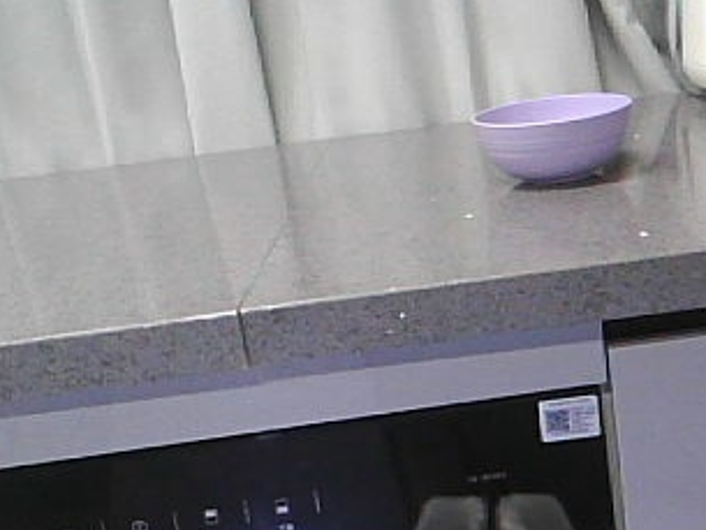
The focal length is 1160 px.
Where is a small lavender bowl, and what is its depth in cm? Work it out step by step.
Position in the image: (545, 140)
Edges: (482, 144), (622, 133)
Span in the image = sqrt((622 - 482)^2 + (144 - 133)^2) = 140 px
Actual span ≈ 11.3 cm
Distance from the camera = focal length * actual span / span in the image = 1160 * 11.3 / 140 = 93.6 cm
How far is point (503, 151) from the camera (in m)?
0.929
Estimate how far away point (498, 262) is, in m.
0.752
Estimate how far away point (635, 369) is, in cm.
76.1
